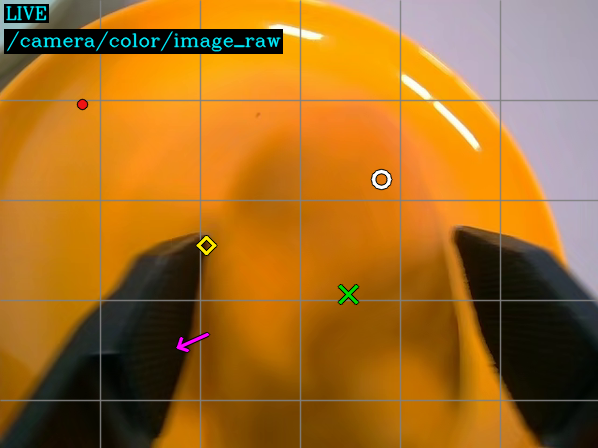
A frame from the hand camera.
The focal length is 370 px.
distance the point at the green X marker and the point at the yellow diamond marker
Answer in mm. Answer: 37 mm.
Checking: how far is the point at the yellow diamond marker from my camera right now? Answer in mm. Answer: 84 mm.
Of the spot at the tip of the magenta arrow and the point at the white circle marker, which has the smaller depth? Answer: The spot at the tip of the magenta arrow.
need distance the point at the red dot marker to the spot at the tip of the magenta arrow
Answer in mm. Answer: 77 mm.
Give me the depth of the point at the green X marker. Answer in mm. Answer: 93 mm.
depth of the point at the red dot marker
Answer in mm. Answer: 106 mm.
